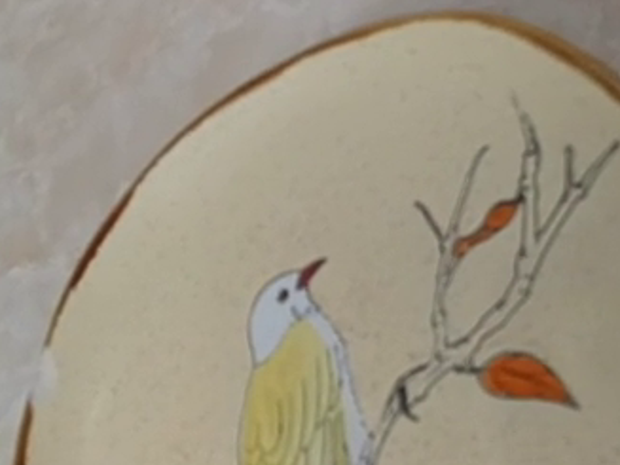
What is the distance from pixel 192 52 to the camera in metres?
0.359

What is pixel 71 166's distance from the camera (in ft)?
1.227

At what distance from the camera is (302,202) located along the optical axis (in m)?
0.233

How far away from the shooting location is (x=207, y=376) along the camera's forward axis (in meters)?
0.237

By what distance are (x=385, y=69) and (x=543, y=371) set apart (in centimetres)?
8.1

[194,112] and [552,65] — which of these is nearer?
[552,65]

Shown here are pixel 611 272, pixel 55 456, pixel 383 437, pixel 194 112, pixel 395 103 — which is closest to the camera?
pixel 611 272

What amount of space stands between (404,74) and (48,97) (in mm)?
225

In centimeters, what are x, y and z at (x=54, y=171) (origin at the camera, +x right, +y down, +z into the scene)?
(-10.2, -2.4, 37.9)

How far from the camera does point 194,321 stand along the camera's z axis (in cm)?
24.5

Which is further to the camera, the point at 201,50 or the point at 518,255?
the point at 201,50

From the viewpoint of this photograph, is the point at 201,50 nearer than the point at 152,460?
No

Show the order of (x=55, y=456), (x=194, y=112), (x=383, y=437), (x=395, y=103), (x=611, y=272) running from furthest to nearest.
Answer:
(x=194, y=112) > (x=55, y=456) > (x=395, y=103) > (x=383, y=437) > (x=611, y=272)

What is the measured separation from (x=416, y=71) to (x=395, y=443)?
82mm

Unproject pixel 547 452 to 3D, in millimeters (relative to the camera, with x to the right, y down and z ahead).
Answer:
(43, 40, 171)

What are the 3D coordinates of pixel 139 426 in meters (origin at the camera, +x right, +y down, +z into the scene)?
(-0.044, 0.050, 0.244)

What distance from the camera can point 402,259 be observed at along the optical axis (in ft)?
0.689

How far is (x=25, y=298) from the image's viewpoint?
0.362 m

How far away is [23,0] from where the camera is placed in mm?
435

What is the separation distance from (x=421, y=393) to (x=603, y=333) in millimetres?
42

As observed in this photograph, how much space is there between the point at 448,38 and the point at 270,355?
0.274 feet

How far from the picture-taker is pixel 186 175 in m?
0.250

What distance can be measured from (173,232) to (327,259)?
4.8 centimetres
